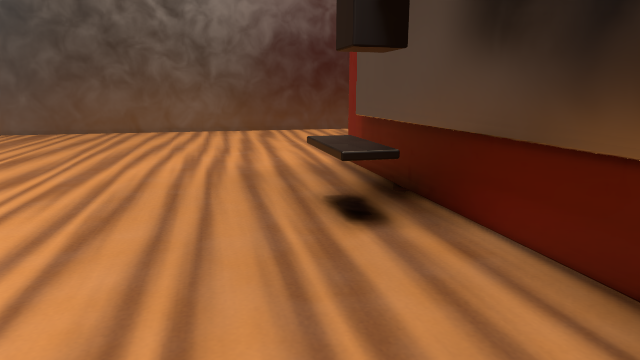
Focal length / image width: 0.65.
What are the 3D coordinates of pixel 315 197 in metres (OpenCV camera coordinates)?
(-0.005, 0.019, 0.462)

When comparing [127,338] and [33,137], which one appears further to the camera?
[33,137]

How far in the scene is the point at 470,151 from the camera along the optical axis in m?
0.375

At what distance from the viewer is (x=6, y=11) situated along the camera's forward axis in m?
1.024

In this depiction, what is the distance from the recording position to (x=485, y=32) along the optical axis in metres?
0.322

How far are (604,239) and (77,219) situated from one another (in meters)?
0.408

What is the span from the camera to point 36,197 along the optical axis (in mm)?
457

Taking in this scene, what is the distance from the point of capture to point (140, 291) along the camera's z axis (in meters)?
0.244

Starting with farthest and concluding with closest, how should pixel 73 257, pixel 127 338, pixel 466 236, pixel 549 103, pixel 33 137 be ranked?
pixel 33 137 > pixel 466 236 > pixel 73 257 > pixel 549 103 > pixel 127 338

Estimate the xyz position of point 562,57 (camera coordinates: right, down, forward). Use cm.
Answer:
(14.6, -7.4, 25.4)

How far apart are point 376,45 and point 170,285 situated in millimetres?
244

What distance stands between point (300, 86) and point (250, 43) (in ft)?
0.604

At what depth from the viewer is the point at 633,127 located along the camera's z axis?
214 mm

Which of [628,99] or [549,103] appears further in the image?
[549,103]

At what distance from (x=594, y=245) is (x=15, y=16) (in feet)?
4.171

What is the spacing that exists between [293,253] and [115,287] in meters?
0.115

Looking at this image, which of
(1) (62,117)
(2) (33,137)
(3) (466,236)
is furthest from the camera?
(1) (62,117)

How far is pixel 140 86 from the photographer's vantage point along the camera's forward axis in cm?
113.3

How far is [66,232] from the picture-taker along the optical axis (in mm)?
345

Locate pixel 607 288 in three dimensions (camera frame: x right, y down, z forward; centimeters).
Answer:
(17.0, 6.4, 25.0)

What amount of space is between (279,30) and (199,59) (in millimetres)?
238

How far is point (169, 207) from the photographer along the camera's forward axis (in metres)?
0.420

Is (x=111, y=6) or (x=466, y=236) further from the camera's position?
(x=111, y=6)
